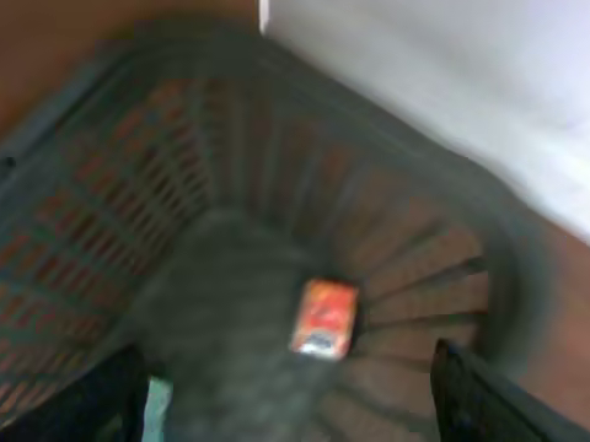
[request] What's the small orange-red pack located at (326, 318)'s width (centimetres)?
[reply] 6.2cm.
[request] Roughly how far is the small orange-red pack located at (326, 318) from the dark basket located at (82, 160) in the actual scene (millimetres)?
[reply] 280mm.
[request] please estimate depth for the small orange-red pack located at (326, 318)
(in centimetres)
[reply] 42.4cm.
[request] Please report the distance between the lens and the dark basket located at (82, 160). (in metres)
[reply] 0.252m.
